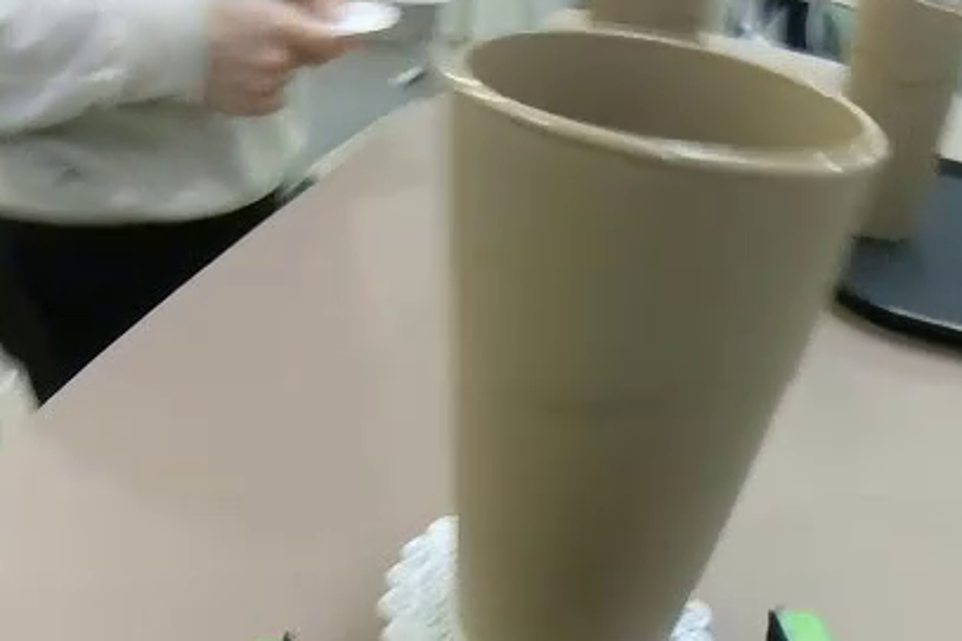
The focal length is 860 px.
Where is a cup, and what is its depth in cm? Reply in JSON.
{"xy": [632, 389], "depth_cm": 15.3}
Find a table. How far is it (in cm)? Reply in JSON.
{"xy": [150, 483], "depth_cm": 25.9}
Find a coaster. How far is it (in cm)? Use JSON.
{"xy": [424, 632], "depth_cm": 22.7}
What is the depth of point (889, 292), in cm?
44.7
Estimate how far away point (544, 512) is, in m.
0.176
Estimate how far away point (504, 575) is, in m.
0.194
